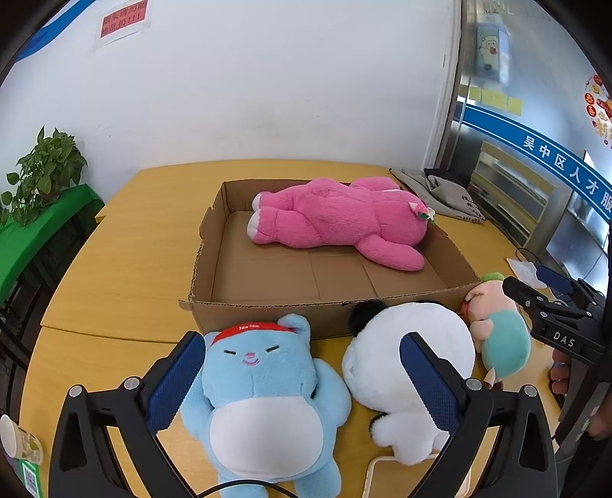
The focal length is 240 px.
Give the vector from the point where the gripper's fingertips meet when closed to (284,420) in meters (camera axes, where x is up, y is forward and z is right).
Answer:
(-0.096, 0.033, -0.016)

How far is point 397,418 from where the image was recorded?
18.8 cm

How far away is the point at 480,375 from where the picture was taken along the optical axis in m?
0.271

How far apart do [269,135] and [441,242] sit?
2.440ft

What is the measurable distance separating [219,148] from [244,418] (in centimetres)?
93.5

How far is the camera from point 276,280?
0.387 m

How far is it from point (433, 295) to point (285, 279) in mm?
237

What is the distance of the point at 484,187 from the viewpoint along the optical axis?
2.544 feet

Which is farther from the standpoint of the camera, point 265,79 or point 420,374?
point 265,79

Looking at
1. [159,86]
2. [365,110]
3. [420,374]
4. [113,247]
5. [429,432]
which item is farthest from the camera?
[365,110]

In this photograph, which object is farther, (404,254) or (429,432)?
(404,254)

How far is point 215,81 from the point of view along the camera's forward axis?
635mm

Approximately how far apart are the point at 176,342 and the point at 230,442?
187 millimetres

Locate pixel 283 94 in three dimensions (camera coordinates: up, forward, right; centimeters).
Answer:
(63.6, 72.4, -7.5)

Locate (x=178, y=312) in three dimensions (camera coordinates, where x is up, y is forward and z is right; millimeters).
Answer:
(-77, 321, -193)

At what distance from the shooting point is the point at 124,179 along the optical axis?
792mm

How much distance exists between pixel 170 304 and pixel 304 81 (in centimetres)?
86.4

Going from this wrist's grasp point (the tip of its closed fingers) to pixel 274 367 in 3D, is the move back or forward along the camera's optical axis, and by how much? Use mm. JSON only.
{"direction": "forward", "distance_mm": 66}

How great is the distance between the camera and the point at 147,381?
6.2 centimetres

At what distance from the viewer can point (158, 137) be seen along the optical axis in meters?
0.725

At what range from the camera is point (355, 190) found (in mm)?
451

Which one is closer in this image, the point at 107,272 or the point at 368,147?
the point at 107,272

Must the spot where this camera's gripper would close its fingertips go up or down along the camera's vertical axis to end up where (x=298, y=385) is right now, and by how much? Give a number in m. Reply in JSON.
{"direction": "down", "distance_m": 0.078}

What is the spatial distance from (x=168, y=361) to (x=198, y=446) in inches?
8.40

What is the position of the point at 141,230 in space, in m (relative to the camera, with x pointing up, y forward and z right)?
(0.077, 0.467, -0.391)

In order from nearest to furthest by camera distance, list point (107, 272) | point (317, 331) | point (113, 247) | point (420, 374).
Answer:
point (420, 374) < point (317, 331) < point (107, 272) < point (113, 247)

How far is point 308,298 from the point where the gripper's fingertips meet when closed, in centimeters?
23.8
